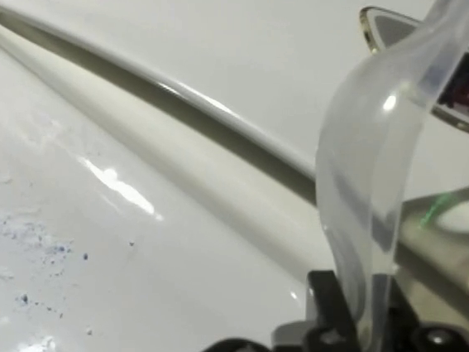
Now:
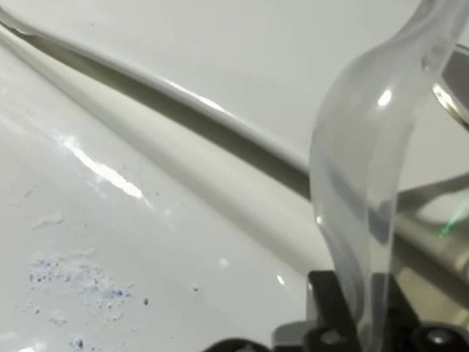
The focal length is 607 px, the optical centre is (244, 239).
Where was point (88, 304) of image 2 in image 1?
[33, 260]
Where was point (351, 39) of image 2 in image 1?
[298, 11]
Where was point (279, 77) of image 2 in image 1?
[225, 47]
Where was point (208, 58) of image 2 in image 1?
[158, 29]
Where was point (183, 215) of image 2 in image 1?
[122, 174]
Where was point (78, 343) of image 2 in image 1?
[23, 298]
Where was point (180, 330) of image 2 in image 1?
[118, 284]
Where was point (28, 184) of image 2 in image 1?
out of view
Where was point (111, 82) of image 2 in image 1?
[67, 54]
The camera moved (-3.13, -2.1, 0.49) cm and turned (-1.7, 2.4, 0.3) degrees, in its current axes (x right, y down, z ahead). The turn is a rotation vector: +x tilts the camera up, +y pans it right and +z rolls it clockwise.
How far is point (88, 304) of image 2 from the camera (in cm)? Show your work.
In image 1: (33, 260)
Lens distortion: small
Corrected for the turn = (33, 260) rotated by (1.7, -2.4, -0.3) degrees = (4, 243)
Disparity in x = 4 - 88 = -84 px
Pixels from centre = 4 - 244 = -240 px
Depth = (focal length · move right - pixels from centre · move ahead) / disparity = (607 · (-3.13) - (-240) · 0.49) / (-84) = (-1899.91 - (-117.6)) / (-84) = -1782.31 / (-84) = 21.2 cm
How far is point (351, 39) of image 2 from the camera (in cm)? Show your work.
In image 1: (298, 11)
Lens distortion: small
Corrected for the turn = (298, 11) rotated by (1.7, -2.4, -0.3) degrees = (272, -9)
Disparity in x = 272 - 351 = -79 px
Pixels from centre = 272 - 244 = 28 px
Depth = (focal length · move right - pixels from centre · move ahead) / disparity = (607 · (-3.13) - 28 · 0.49) / (-79) = (-1899.91 - 13.72) / (-79) = -1913.63 / (-79) = 24.2 cm
